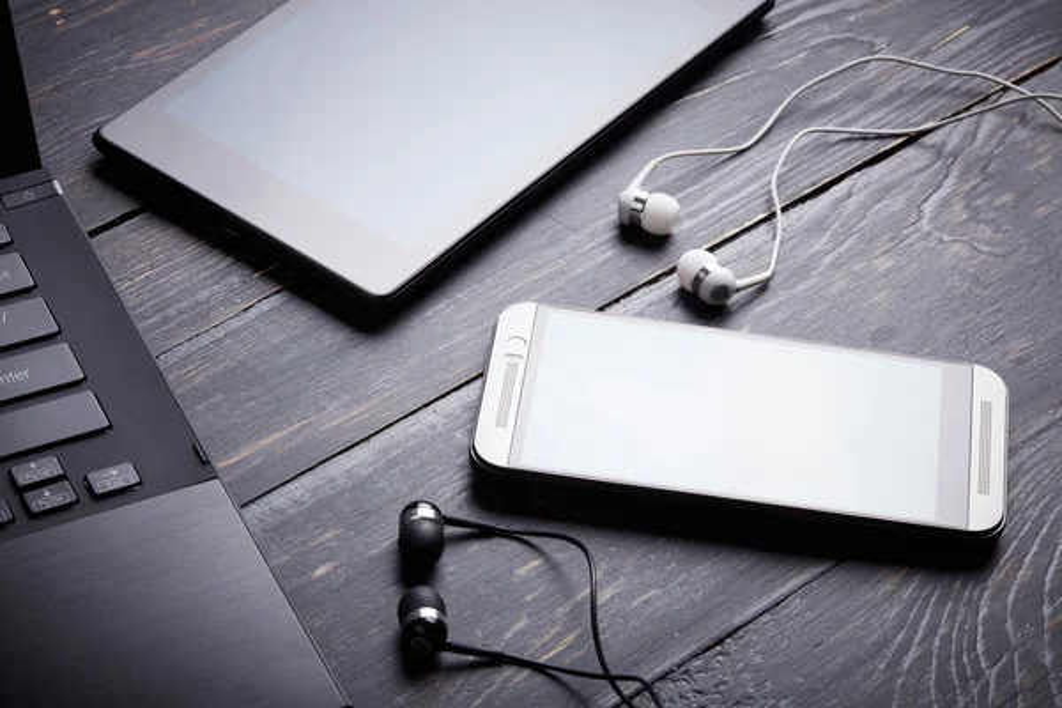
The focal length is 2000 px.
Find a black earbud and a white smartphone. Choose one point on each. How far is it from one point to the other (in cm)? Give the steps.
Black earbud: at (422, 623), depth ≈ 51.9 cm
White smartphone: at (744, 420), depth ≈ 55.6 cm
Difference in the image plane ≈ 10.2 cm
Depth difference = 55.6 - 51.9 = 3.7 cm
Straight-line distance = √(difference in the image plane² + depth difference²) = √(10.2² + 3.7²) = 10.9 cm
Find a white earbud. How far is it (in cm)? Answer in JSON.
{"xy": [648, 211], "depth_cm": 59.7}
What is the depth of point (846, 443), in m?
0.551
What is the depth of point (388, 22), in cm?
63.4
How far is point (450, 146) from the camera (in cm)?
60.5
